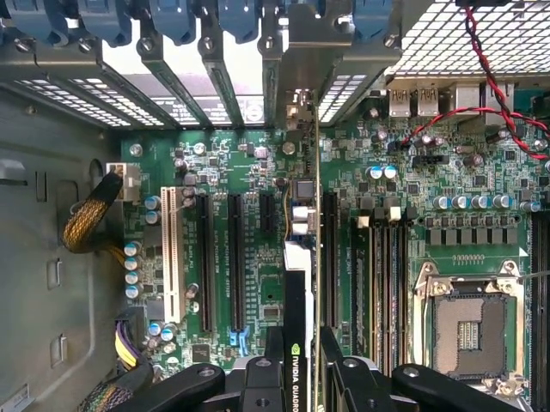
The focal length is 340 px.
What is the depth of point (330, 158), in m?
0.225
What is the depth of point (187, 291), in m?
0.223
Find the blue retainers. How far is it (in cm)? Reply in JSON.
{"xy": [172, 18], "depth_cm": 10.0}
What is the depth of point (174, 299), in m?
0.212
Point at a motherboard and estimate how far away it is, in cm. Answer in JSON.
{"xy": [430, 172], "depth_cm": 22.6}
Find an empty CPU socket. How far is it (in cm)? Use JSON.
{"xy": [467, 331], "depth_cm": 22.8}
